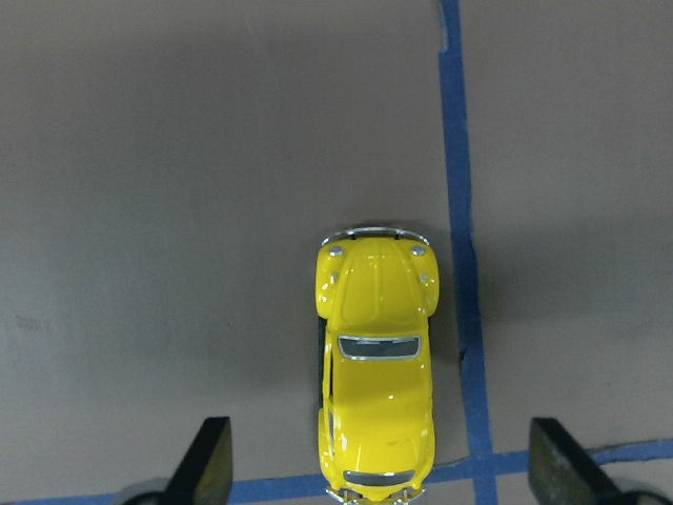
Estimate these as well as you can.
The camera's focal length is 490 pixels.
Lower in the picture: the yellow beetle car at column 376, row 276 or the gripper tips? The gripper tips.
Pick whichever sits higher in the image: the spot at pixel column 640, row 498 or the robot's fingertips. The robot's fingertips.
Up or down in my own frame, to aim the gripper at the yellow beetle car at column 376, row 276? Up.
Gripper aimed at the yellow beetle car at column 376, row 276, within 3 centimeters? No.
